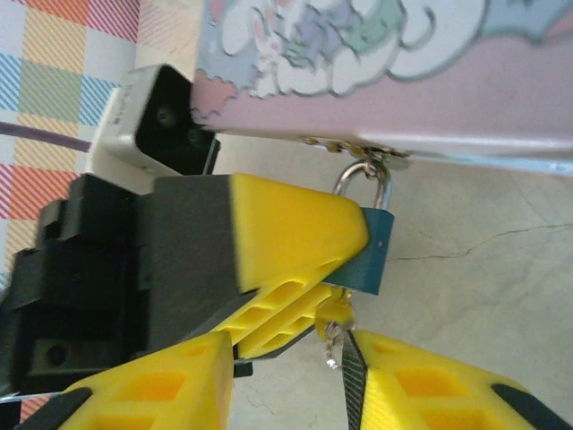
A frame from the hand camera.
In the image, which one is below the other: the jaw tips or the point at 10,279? The jaw tips.
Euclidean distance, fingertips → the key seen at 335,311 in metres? 0.028m.
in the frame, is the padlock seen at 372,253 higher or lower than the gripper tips Higher.
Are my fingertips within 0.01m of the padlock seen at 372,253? No.
